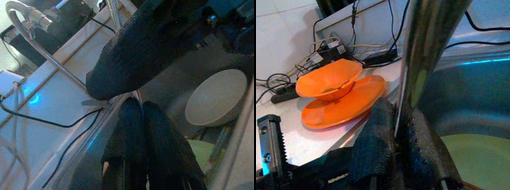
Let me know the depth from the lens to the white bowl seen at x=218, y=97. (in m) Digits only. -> 0.384
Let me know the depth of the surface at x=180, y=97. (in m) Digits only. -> 0.520
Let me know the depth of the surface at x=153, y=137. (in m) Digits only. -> 0.068
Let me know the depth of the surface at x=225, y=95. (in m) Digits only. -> 0.370
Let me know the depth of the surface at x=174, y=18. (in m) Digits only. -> 0.062
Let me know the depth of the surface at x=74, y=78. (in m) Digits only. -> 0.480
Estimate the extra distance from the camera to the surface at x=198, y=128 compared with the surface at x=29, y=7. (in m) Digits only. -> 0.128
